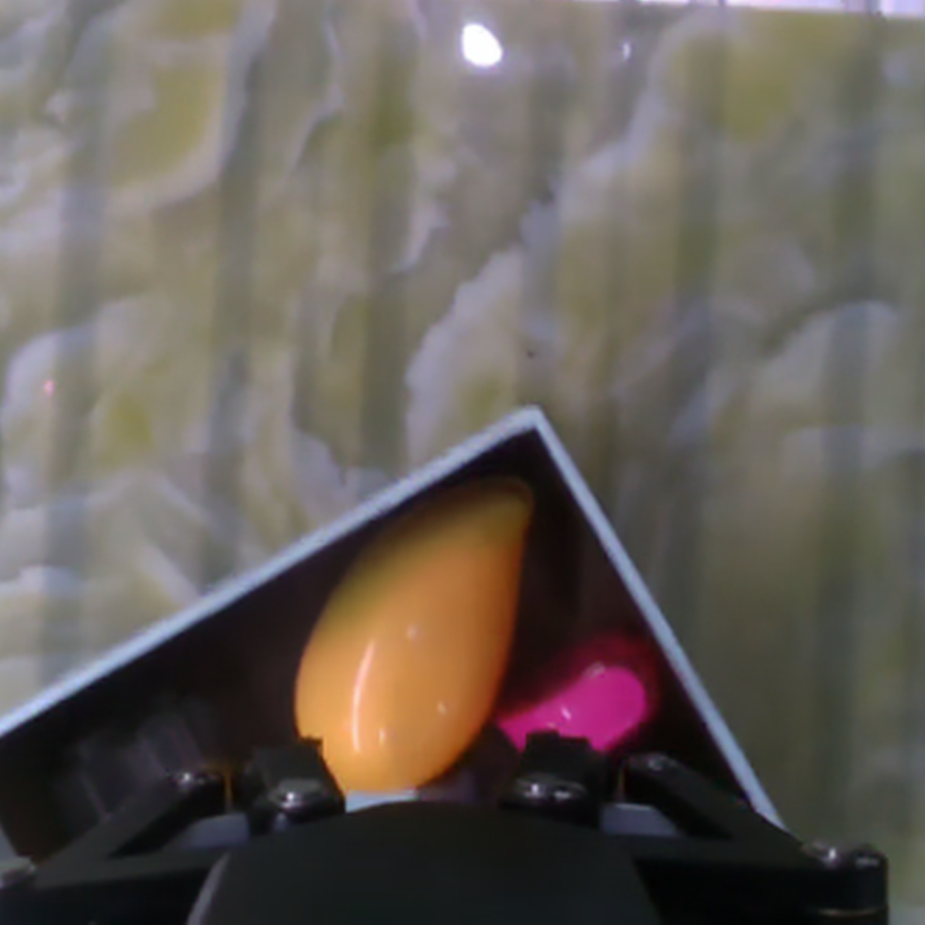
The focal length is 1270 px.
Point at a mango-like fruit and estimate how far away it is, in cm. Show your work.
Location: (409, 653)
Opposite edges: (367, 791), (453, 488)
Size in the image = sqrt((453 - 367)^2 + (791 - 488)^2) = 315 px
Real size ≈ 7.3 cm
Depth = focal length * real size / size in the image = 1270 * 7.3 / 315 = 29.4 cm
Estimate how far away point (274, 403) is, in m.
0.323
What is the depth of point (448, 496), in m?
0.306
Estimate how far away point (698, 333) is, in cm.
32.2
